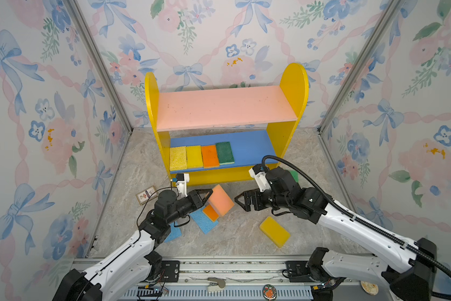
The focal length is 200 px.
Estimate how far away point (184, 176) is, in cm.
74.3
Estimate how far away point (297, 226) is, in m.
0.87
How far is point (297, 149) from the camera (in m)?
1.14
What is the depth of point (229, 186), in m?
0.99
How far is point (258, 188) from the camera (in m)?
0.66
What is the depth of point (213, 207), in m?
0.76
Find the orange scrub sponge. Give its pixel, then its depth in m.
(210, 156), 0.908 m
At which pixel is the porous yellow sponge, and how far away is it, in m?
(178, 155), 0.908 m
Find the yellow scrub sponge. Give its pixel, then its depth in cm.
(194, 156), 90.1 cm
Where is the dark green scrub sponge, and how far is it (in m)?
(225, 157), 0.898 m
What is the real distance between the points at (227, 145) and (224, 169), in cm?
14.1
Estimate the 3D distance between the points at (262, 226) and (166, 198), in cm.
45.4
